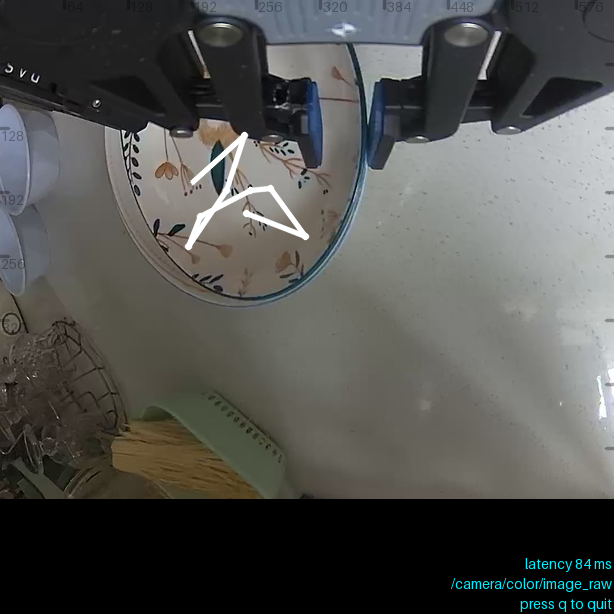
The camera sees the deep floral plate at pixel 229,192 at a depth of 251mm.
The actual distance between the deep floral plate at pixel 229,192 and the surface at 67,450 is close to 369mm.
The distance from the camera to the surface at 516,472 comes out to 235mm.
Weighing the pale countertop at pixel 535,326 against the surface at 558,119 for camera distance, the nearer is the surface at 558,119.
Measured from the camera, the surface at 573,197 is 180mm away.
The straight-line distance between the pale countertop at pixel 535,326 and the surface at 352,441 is 164mm.
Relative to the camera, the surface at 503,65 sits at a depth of 74mm.
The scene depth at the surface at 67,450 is 377mm.
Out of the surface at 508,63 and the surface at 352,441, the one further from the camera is the surface at 352,441.
